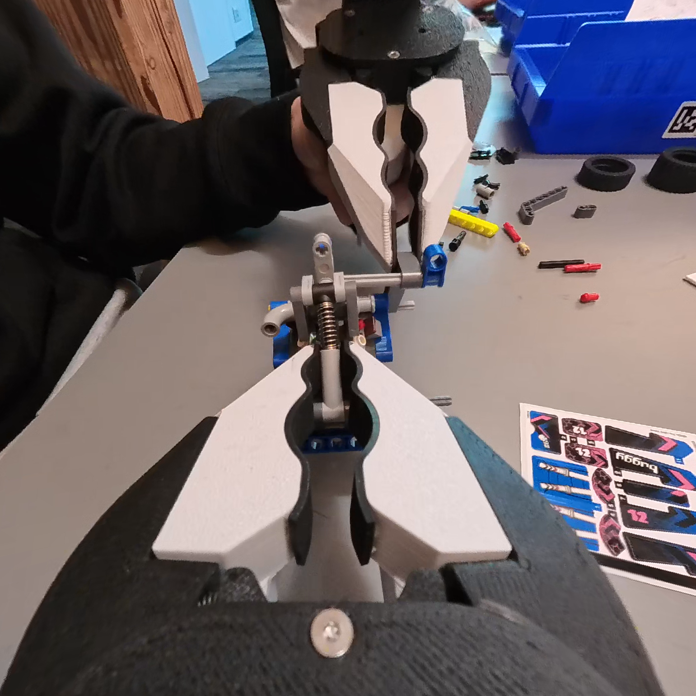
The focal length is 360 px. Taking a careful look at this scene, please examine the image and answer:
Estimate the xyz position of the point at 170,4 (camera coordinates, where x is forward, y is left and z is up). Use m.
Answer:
(0.725, 0.333, 0.633)

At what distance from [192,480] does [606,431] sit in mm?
206

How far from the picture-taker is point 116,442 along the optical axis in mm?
194

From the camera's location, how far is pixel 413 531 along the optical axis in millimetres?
65

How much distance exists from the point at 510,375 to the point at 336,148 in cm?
15.4

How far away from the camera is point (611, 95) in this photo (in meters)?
0.371

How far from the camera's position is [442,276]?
0.143 metres

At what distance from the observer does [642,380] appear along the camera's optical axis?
214 millimetres

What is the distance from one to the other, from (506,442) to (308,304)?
129 millimetres

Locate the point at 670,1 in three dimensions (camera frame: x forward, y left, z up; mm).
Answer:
(456, -355, 377)

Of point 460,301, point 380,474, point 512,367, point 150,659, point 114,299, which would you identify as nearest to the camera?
point 150,659

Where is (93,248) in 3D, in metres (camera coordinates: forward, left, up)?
(0.343, 0.241, 0.092)

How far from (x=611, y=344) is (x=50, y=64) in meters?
0.450

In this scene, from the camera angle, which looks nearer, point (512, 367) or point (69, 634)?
point (69, 634)

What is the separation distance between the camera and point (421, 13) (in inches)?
8.12

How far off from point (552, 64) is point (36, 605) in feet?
2.311

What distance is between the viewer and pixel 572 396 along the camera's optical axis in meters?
0.207

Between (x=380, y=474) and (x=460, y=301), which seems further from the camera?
(x=460, y=301)

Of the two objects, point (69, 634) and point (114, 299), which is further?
point (114, 299)

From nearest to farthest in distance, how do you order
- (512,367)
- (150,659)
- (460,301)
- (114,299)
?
1. (150,659)
2. (512,367)
3. (460,301)
4. (114,299)

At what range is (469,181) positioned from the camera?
15.18 inches

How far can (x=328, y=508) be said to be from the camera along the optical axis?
167mm

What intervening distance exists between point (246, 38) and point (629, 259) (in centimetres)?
555.6
